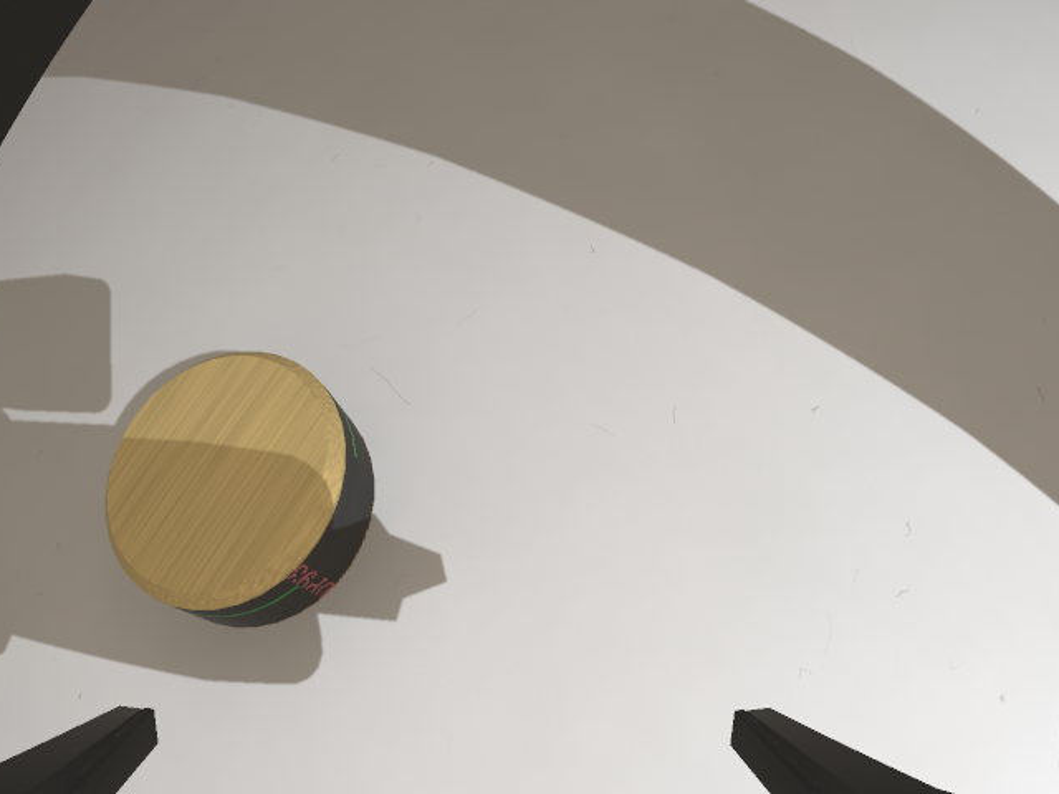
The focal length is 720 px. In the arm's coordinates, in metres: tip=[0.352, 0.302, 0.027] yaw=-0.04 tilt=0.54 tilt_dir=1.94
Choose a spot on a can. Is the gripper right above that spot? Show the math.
Can: at (240, 492)
Spot straight below the gripper: (528, 746)
Error right in the picture ≈ -0.076 m
Error up in the picture ≈ 0.069 m
Picture right, in the arm's axes = (cos(yaw), sin(yaw)) = (cos(-0.04), sin(-0.04)) = (0.999, -0.040)
Picture up, in the arm's axes = (-sin(yaw), cos(yaw)) = (0.040, 0.999)
Move = error right · picture right + error up · picture up = -0.076 · (0.999, -0.040) + 0.069 · (0.040, 0.999) = (-0.073, 0.072) m
Goal = tip + move = (0.352, 0.302) + (-0.073, 0.072) = (0.279, 0.374) m
Length of the move = √((-0.073)² + 0.072²) = 0.103 m
Lined up (within 0.02 m)? 0.103 ≥ 0.02, so no
